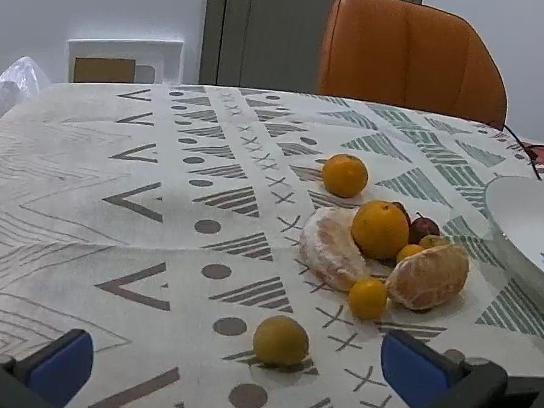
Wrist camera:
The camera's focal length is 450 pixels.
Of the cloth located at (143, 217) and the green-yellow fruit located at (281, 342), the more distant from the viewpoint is the cloth.
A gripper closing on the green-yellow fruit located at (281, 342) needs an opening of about 0.028 meters.
